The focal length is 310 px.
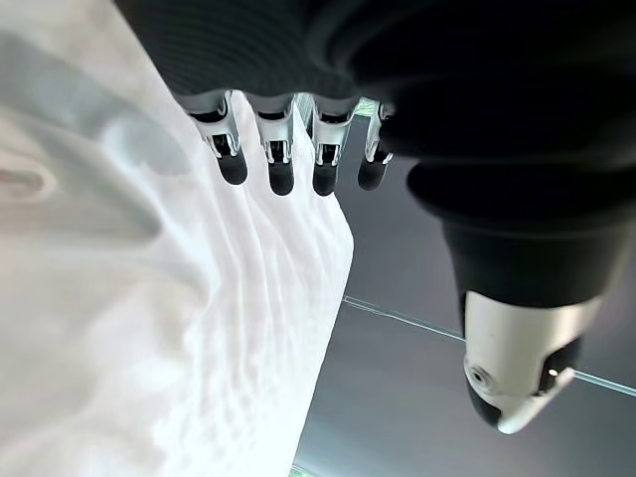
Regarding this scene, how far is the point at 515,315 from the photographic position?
0.08m

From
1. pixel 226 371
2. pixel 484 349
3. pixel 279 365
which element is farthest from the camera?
pixel 279 365

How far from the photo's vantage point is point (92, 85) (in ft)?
0.52

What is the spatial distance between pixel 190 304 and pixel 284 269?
18.5 centimetres

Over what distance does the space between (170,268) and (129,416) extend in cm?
10.3

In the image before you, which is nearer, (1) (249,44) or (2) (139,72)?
(1) (249,44)

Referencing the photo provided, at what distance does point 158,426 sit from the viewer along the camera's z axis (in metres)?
0.23

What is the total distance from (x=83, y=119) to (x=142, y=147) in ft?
0.10

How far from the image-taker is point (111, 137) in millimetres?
170

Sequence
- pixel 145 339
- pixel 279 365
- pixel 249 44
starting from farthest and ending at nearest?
pixel 279 365 > pixel 145 339 > pixel 249 44

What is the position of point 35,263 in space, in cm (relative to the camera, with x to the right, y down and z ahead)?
(-15.0, 0.4, 16.2)

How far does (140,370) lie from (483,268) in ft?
0.73

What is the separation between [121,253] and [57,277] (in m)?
0.03

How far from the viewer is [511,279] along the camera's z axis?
70 mm

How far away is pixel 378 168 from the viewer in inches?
6.73

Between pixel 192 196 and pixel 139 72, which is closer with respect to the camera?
pixel 139 72

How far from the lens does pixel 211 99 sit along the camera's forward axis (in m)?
0.10

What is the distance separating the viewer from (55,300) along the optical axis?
0.17m

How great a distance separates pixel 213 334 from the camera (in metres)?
0.27

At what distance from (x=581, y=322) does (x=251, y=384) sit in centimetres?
39.0

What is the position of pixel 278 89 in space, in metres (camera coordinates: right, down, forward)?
(-0.012, -0.044, 0.082)

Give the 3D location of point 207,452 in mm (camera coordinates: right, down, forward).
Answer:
(-119, 201, 319)

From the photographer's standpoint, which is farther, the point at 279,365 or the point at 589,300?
the point at 279,365
